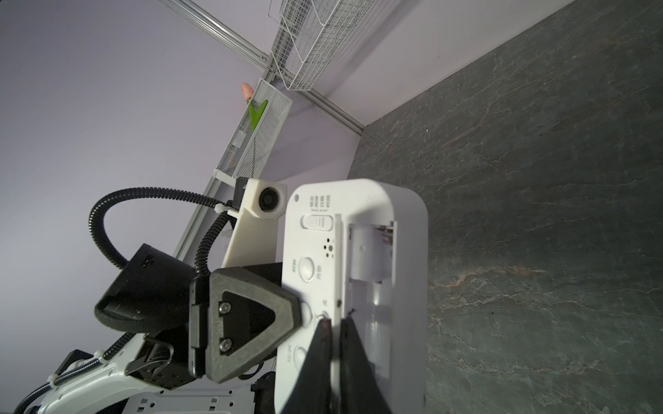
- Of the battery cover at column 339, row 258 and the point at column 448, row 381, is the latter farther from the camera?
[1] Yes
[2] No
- 1
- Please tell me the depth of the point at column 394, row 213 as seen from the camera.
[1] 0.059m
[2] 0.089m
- 2
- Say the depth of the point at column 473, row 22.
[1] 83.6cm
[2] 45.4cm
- 2
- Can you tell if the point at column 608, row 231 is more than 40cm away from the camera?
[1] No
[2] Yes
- 1
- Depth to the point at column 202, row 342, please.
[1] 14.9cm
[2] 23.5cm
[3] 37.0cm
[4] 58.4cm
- 1
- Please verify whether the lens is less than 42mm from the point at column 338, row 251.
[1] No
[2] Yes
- 1
